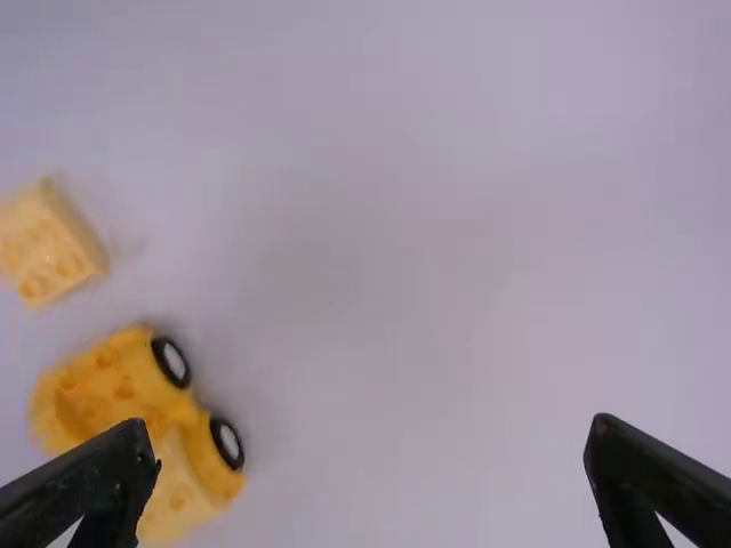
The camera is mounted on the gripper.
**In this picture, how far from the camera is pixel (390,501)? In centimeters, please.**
24.6

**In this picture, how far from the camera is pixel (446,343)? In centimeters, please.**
24.1

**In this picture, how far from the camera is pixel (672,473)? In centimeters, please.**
6.8

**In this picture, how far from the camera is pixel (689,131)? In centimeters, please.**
25.7

